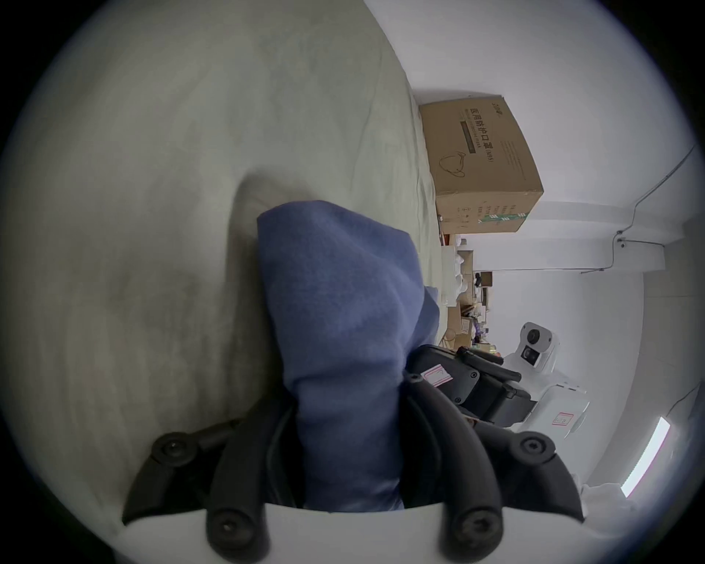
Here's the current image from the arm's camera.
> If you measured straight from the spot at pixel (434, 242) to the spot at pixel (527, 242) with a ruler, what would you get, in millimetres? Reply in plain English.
Looks like 2956 millimetres.
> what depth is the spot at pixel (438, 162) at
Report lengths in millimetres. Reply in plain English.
That's 771 millimetres.
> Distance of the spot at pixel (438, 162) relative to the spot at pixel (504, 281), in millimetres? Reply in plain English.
2663 millimetres or so.
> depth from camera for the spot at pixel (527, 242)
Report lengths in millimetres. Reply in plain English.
Approximately 2364 millimetres.
